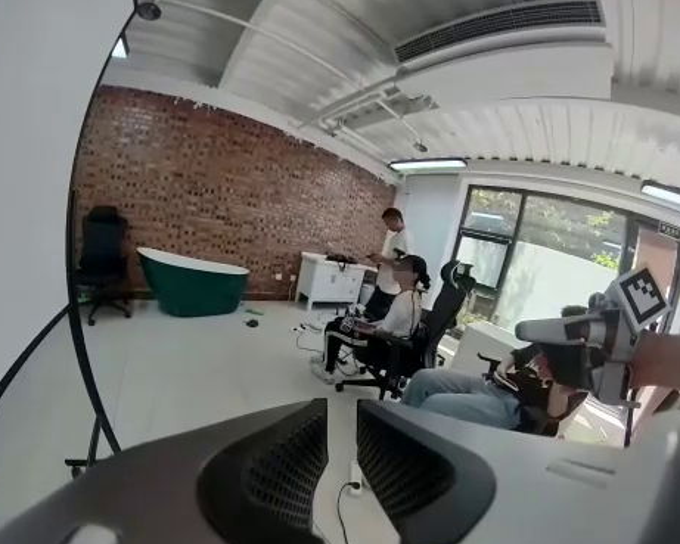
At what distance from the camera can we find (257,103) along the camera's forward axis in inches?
94.61

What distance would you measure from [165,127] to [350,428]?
3347mm

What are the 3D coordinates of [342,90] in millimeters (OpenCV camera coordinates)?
(39, -2120, 2250)

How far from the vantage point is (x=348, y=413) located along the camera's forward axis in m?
1.33

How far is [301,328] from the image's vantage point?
2.50 m

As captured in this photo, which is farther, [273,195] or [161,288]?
[273,195]

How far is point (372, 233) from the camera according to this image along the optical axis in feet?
13.56

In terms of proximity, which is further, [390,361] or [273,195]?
[273,195]

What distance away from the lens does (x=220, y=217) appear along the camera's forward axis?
2544 millimetres

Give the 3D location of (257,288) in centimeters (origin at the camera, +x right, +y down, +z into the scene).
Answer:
(-118.0, 22.0, 306.4)

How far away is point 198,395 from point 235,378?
0.30m

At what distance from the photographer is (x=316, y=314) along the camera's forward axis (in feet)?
10.06

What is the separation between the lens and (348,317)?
5.011 feet

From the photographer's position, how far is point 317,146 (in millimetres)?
3057

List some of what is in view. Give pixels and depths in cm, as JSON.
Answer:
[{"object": "brick wall", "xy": [219, 177], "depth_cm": 241.3}]

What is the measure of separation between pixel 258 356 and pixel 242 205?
6.245 ft

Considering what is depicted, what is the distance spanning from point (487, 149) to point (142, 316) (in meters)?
4.60

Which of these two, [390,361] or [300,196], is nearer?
[390,361]
